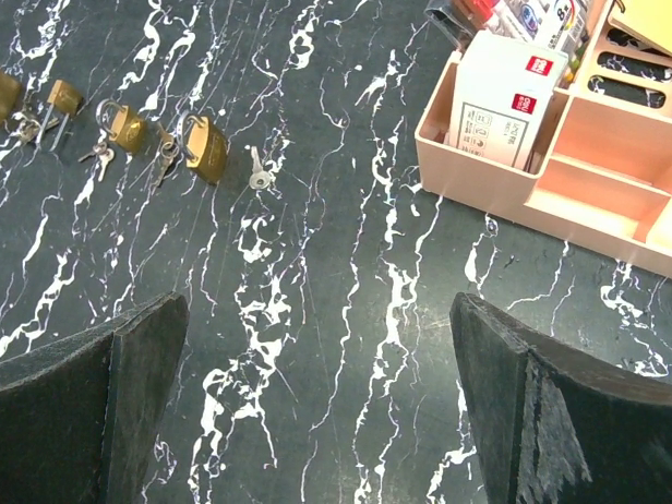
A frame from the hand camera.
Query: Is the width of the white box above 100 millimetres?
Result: no
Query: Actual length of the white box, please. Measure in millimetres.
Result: 77 millimetres
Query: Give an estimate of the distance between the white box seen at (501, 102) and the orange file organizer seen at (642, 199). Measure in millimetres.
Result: 124 millimetres
